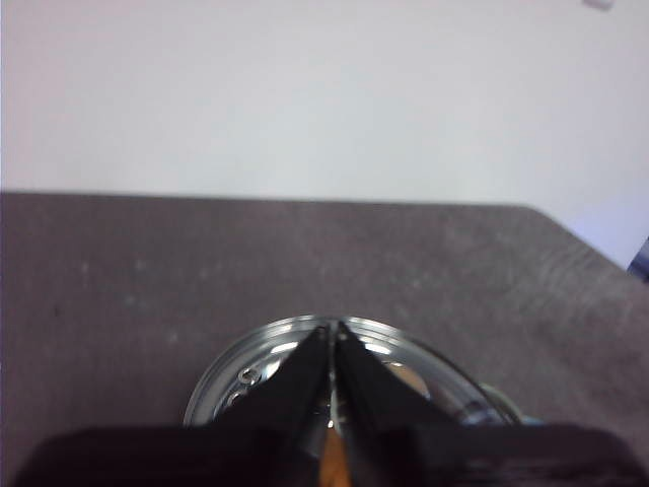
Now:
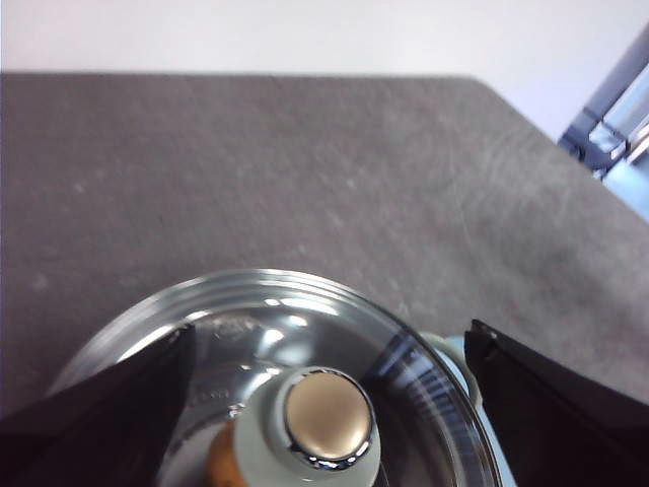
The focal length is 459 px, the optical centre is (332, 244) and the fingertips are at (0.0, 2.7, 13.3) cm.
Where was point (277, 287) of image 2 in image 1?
[356, 334]
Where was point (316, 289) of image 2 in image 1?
[388, 339]
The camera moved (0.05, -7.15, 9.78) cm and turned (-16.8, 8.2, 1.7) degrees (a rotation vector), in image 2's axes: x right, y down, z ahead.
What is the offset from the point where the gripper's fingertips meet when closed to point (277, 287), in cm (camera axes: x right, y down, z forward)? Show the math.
Match in image 1: (356, 334)
Lens distortion: small
Corrected for the turn = (356, 334) rotated by (16.8, -8.2, -1.7) degrees = (290, 198)
Disparity in y = 198 − 287 = -89 px
Pixels from centre = 198 − 244 = -46 px
Depth = (focal length × move down − pixels from centre × move ahead) ÷ disparity = (459 × (-7.15) − (-46) × 9.78) ÷ (-89) = (-3281.85 − (-449.88)) ÷ (-89) = -2831.97 ÷ (-89) = 31.8 cm
Right of the camera = (x − centre x) × depth ÷ focal length = (277 − 332) × 31.8 ÷ 459 = -3.8 cm
Down from the camera = (y − centre y) × depth ÷ focal length = (287 − 244) × 31.8 ÷ 459 = 3.0 cm
Offset = (right, down, depth) − fingertips = (-3.8, 3.0, 31.8) − (0.0, 2.7, 13.3) = (-3.8, 0.3, 18.5) cm
Between the fingers? no
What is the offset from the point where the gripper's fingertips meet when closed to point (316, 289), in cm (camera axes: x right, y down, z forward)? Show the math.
Match in image 1: (388, 339)
Lens distortion: small
Corrected for the turn = (388, 339) rotated by (16.8, -8.2, -1.7) degrees = (322, 202)
Disparity in y = 202 − 289 = -87 px
Pixels from centre = 202 − 244 = -42 px
Depth = (focal length × move down − pixels from centre × move ahead) ÷ disparity = (459 × (-7.15) − (-42) × 9.78) ÷ (-87) = (-3281.85 − (-410.76)) ÷ (-87) = -2871.09 ÷ (-87) = 33.0 cm
Right of the camera = (x − centre x) × depth ÷ focal length = (316 − 332) × 33.0 ÷ 459 = -1.2 cm
Down from the camera = (y − centre y) × depth ÷ focal length = (289 − 244) × 33.0 ÷ 459 = 3.2 cm
Offset = (right, down, depth) − fingertips = (-1.2, 3.2, 33.0) − (0.0, 2.7, 13.3) = (-1.2, 0.5, 19.7) cm
Between the fingers? no
